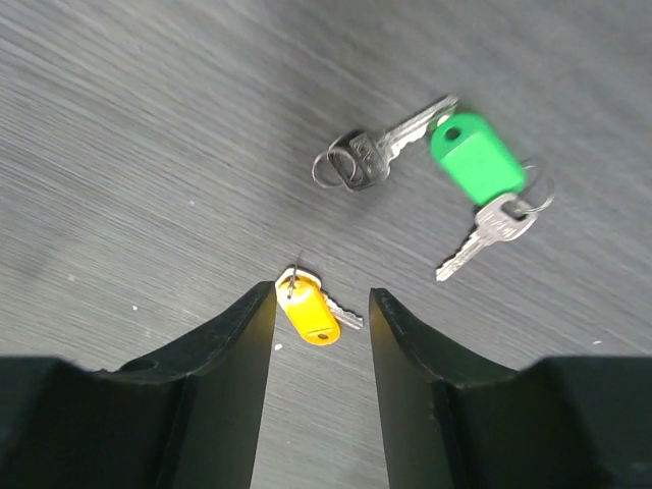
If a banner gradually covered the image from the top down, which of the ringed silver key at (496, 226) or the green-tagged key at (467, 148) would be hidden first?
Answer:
the green-tagged key
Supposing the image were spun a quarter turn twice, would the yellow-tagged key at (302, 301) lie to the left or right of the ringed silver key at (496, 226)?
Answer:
right
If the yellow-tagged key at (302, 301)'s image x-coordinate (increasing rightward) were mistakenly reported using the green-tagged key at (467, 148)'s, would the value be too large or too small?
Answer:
too large
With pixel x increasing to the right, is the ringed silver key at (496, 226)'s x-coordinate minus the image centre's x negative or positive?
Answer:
positive
